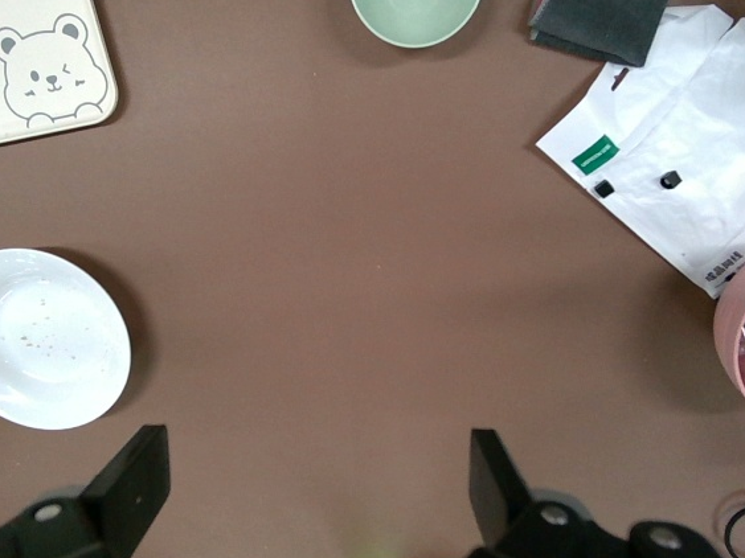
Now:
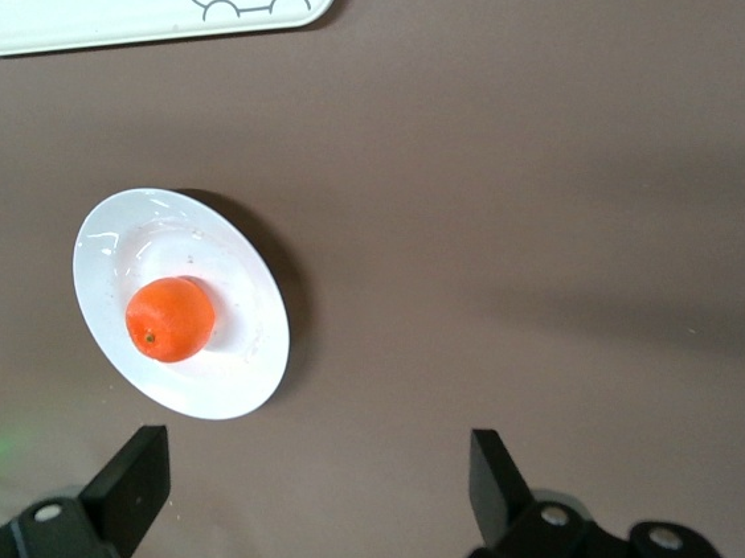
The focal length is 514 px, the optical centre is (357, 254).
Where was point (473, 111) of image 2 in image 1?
[219, 160]
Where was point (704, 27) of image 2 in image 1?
[327, 95]
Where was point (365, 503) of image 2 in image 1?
[219, 464]
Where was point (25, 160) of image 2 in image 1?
out of view
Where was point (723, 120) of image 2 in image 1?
[353, 142]
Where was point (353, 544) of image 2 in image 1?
[219, 505]
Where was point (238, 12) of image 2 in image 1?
[53, 119]
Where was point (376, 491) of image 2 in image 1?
[224, 451]
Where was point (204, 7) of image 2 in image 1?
[26, 119]
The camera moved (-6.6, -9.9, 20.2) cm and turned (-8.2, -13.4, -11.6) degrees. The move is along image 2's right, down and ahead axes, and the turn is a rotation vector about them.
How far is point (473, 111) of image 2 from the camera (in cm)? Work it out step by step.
In image 1: (219, 160)
Lens distortion: small
With the camera's turn undone = (219, 160) rotated by (8.2, 13.4, 11.6) degrees = (368, 71)
Shift in x = 368 - 473 = -105 px
Pixels from centre = 368 - 357 = 11 px
Depth = (focal length * move right - pixels from centre * move ahead) / shift = (514 * (-6.6) - 11 * 20.2) / (-105) = (-3392.4 - 222.2) / (-105) = -3614.6 / (-105) = 34.4 cm
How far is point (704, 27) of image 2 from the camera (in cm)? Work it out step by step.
In image 1: (327, 95)
Lens distortion: small
With the camera's turn undone = (327, 95) rotated by (8.2, 13.4, 11.6) degrees = (493, 15)
Shift in x = 493 - 704 = -211 px
Pixels from centre = 493 - 357 = 136 px
Depth = (focal length * move right - pixels from centre * move ahead) / shift = (514 * (-6.6) - 136 * 20.2) / (-211) = (-3392.4 - 2747.2) / (-211) = -6139.6 / (-211) = 29.1 cm
